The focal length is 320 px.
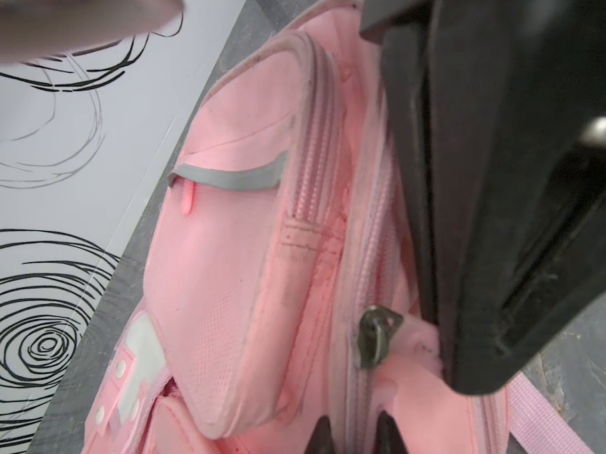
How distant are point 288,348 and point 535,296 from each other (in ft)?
0.248

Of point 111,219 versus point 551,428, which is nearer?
point 551,428

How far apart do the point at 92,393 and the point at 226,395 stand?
419 mm

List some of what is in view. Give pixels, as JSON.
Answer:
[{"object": "metal zip slider", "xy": [375, 334]}]

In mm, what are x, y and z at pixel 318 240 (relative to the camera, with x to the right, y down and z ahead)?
(6, 5, 103)

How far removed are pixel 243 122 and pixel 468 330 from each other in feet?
0.483

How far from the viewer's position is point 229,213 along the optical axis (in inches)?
6.76

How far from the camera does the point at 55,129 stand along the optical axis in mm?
539

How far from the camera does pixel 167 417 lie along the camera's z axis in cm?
17.4

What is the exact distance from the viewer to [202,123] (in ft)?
0.732

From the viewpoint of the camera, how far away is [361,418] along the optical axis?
0.073 m

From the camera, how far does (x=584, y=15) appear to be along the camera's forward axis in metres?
0.030

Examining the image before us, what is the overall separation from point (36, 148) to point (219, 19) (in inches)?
16.25

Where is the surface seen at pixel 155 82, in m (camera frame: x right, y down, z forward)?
(-0.253, -0.236, 0.633)

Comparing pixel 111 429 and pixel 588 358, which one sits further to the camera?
pixel 111 429

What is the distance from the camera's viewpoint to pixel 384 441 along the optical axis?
6.8 cm

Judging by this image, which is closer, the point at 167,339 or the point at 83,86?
the point at 167,339

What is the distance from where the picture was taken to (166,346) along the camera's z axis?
0.620 ft
